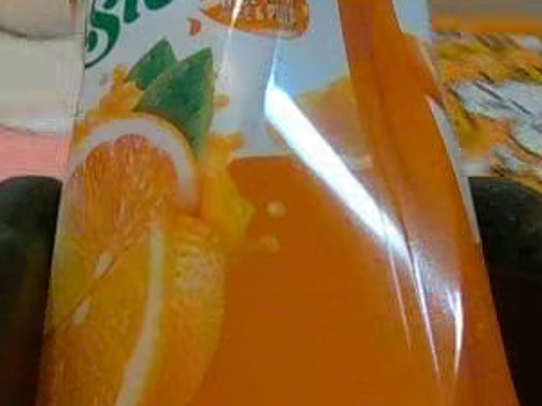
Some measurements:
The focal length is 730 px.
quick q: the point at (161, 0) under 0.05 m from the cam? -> no
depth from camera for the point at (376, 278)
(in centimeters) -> 6.6
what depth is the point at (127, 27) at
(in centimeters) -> 7.6
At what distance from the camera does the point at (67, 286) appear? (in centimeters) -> 7.2
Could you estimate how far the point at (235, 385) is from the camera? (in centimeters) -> 6.3
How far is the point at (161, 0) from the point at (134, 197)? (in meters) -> 0.021
